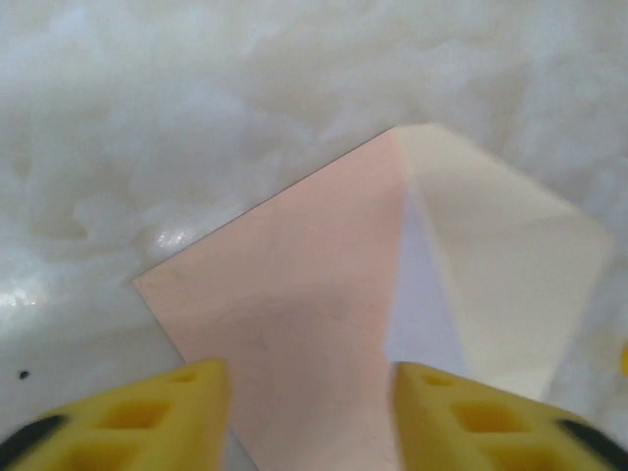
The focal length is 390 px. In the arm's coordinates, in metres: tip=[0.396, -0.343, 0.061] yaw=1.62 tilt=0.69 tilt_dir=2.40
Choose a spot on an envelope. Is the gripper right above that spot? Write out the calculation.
Envelope: pixel (294, 285)
Going straight down, the gripper lands at: (248, 340)
Error right in the picture ≈ 0.017 m
Error up in the picture ≈ 0.018 m
Picture right, in the arm's axes = (cos(yaw), sin(yaw)) = (cos(1.62), sin(1.62)) = (-0.049, 0.999)
Picture up, in the arm's axes = (-sin(yaw), cos(yaw)) = (-0.999, -0.049)
Move = error right × picture right + error up × picture up = 0.017 × (-0.049, 0.999) + 0.018 × (-0.999, -0.049) = (-0.019, 0.016) m
Goal = tip + move = (0.396, -0.343) + (-0.019, 0.016) = (0.377, -0.327) m
Distance to move = √((-0.019)² + 0.016²) = 0.025 m
Lined up (within 0.02 m)? 0.025 ≥ 0.02, so no
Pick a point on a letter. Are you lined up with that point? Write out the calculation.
Letter: pixel (421, 313)
Going straight down, the gripper lands at: (248, 340)
Error right in the picture ≈ 0.076 m
Error up in the picture ≈ 0.002 m
Picture right, in the arm's axes = (cos(yaw), sin(yaw)) = (cos(1.62), sin(1.62)) = (-0.049, 0.999)
Picture up, in the arm's axes = (-sin(yaw), cos(yaw)) = (-0.999, -0.049)
Move = error right × picture right + error up × picture up = 0.076 × (-0.049, 0.999) + 0.002 × (-0.999, -0.049) = (-0.006, 0.076) m
Goal = tip + move = (0.396, -0.343) + (-0.006, 0.076) = (0.390, -0.267) m
Distance to move = √((-0.006)² + 0.076²) = 0.076 m
Lined up (within 0.02 m)? 0.076 ≥ 0.02, so no
